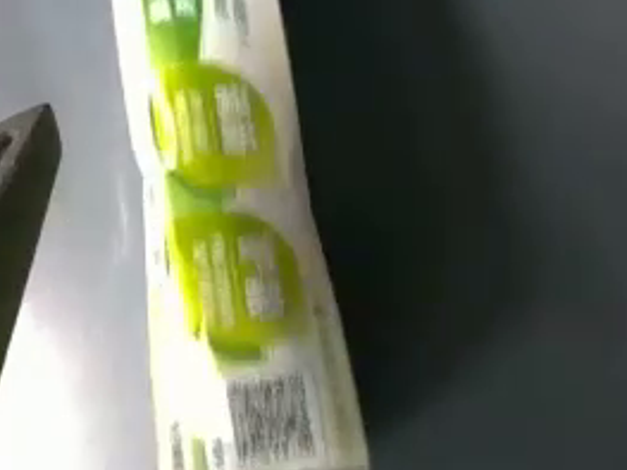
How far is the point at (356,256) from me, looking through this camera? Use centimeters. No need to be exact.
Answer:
22 centimeters, roughly.
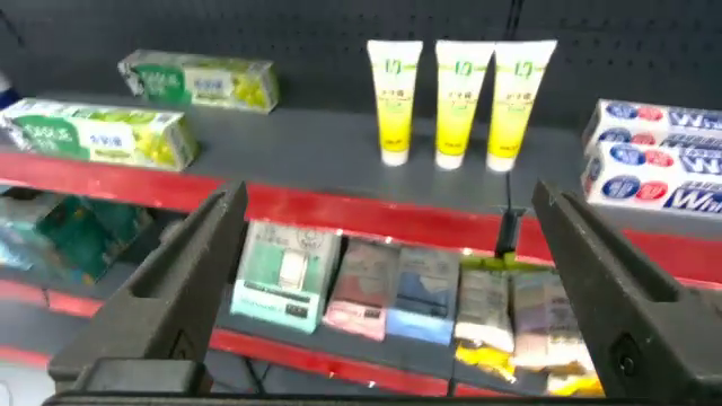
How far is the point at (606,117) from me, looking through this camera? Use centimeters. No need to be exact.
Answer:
35 centimeters, roughly.
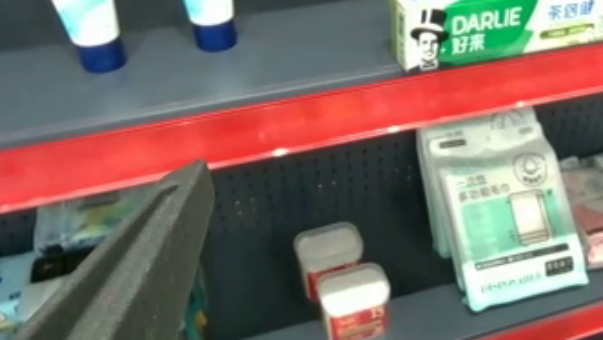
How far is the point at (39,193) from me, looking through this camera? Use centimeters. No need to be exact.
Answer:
46 centimeters, roughly.
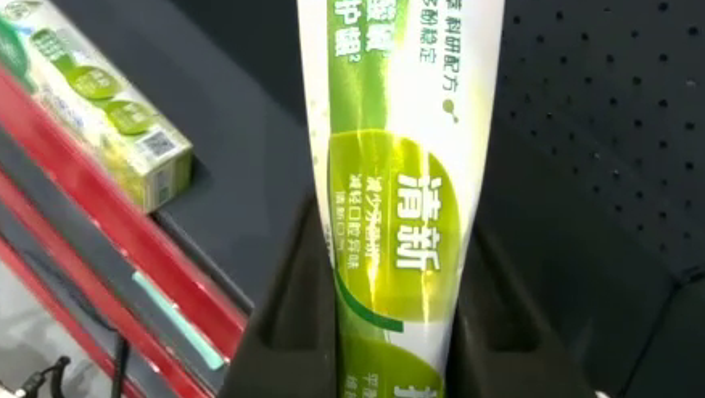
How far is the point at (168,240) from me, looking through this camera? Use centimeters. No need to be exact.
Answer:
35 centimeters, roughly.
